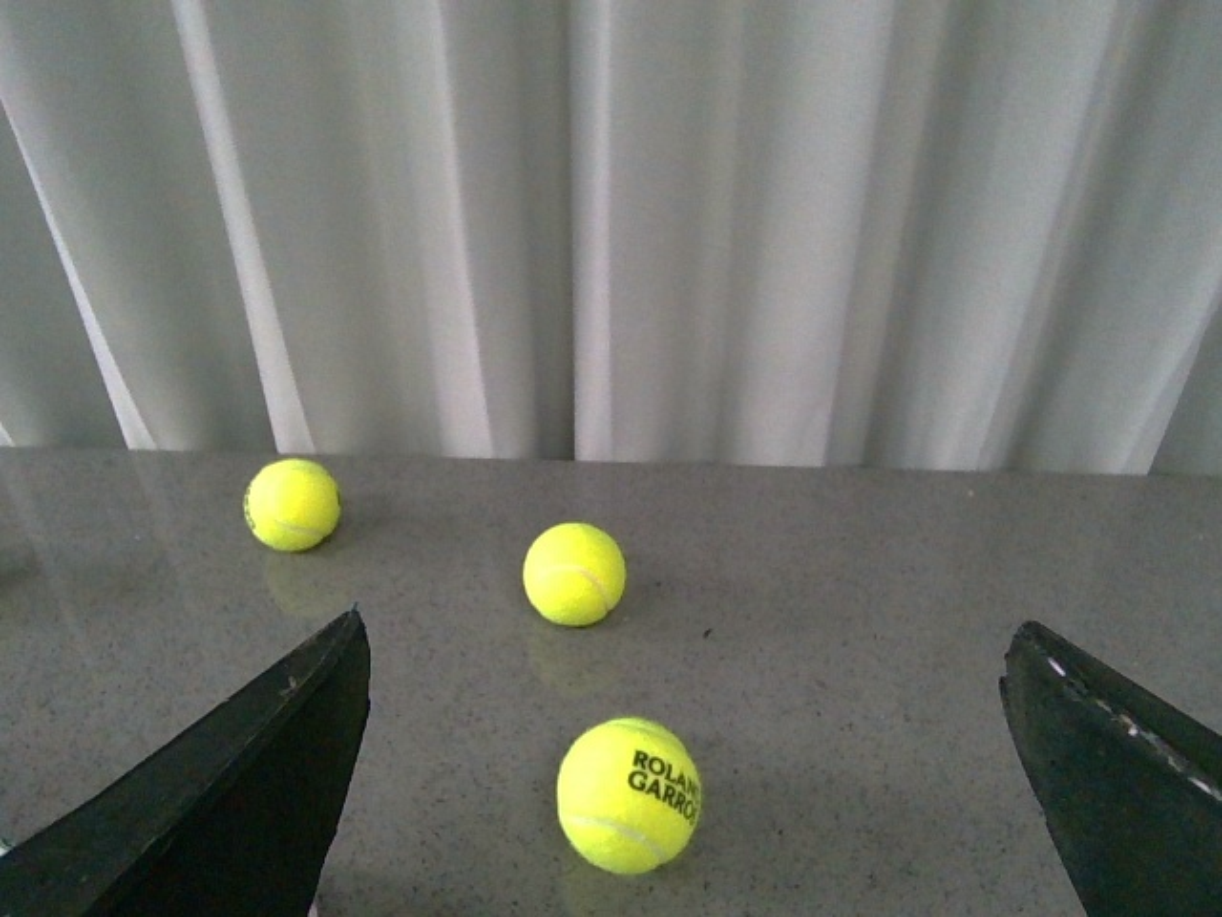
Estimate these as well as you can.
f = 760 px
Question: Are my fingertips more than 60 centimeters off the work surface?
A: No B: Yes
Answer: A

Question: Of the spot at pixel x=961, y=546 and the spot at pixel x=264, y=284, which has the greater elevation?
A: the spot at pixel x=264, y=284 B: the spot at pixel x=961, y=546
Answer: A

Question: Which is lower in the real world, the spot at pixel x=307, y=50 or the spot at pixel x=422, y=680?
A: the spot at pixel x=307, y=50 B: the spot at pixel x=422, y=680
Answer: B

